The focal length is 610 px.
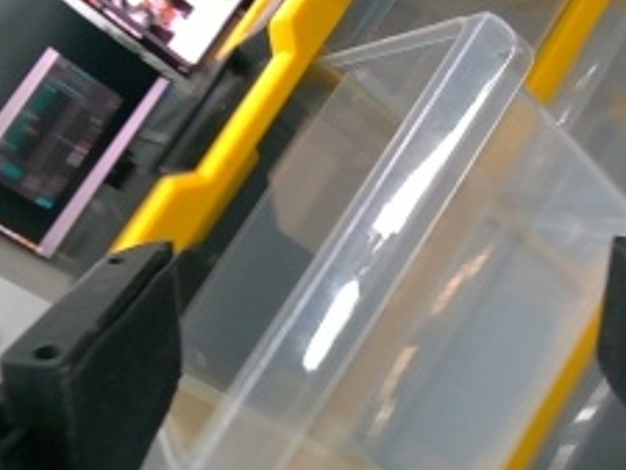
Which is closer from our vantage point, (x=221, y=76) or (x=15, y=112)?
(x=221, y=76)

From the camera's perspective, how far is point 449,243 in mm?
147

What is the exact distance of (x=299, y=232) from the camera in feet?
0.64

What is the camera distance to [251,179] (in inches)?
8.15

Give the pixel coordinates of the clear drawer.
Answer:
(407, 285)

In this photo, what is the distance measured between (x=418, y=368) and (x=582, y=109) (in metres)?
0.18

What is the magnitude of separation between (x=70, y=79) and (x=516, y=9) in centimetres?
158.3

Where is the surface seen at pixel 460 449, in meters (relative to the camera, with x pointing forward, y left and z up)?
(0.156, -0.039, -0.056)

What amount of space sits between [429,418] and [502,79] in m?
0.08

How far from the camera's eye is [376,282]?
0.398 feet

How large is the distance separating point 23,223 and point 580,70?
164.0 centimetres

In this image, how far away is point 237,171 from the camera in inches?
8.07

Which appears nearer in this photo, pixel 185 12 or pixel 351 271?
pixel 351 271

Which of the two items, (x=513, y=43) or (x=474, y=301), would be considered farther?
(x=474, y=301)

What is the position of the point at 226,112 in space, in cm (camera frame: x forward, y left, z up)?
(25.6, 3.6, 5.1)

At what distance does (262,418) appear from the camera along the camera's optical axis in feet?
0.40

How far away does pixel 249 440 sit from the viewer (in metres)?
0.12

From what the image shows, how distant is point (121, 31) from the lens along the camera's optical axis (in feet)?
5.35
